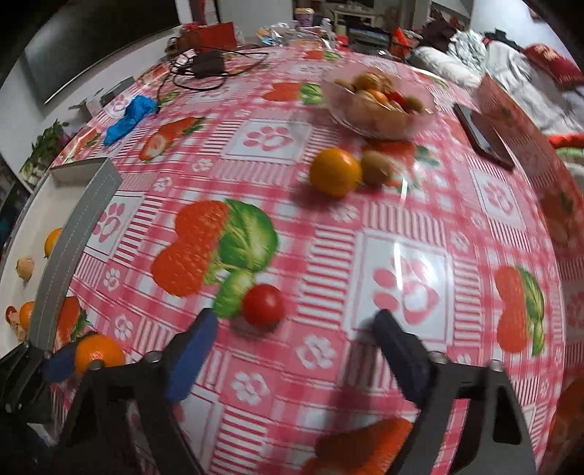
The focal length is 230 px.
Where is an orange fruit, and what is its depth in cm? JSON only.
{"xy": [335, 172], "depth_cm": 13.6}
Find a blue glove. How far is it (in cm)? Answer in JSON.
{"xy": [141, 106], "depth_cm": 23.6}
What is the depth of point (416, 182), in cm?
16.5
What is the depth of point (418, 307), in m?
0.12
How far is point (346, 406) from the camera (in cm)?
9.5
